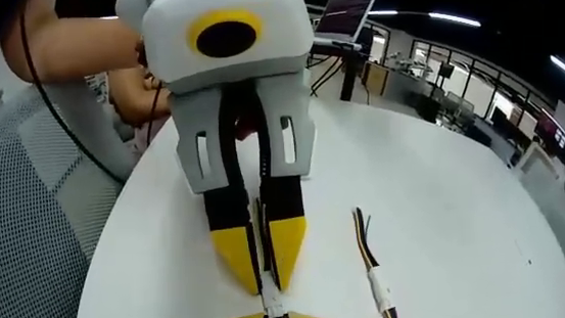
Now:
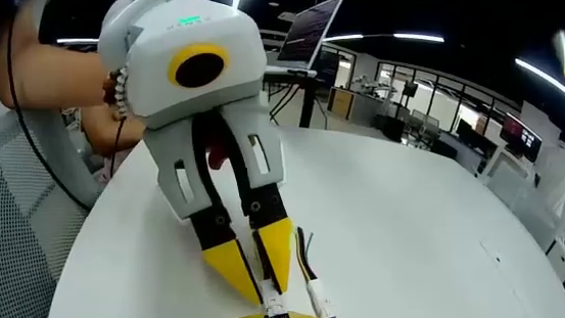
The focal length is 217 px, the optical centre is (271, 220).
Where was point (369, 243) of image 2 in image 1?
[422, 231]
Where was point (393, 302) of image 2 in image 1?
[443, 294]
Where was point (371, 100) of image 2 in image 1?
[406, 78]
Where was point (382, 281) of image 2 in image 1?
[434, 272]
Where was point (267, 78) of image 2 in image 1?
[314, 49]
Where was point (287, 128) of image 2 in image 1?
[329, 101]
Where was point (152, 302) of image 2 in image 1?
[202, 287]
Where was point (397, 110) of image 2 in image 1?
[433, 91]
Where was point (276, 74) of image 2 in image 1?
[323, 45]
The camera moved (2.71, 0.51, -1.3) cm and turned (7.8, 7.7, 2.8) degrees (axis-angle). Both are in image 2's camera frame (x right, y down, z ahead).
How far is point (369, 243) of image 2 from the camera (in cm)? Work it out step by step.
In image 1: (422, 231)
Lens distortion: too large to triangulate
Depth ≈ 21.3 cm
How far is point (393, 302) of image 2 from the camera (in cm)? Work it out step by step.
In image 1: (443, 294)
Lens distortion: too large to triangulate
Depth ≈ 15.8 cm
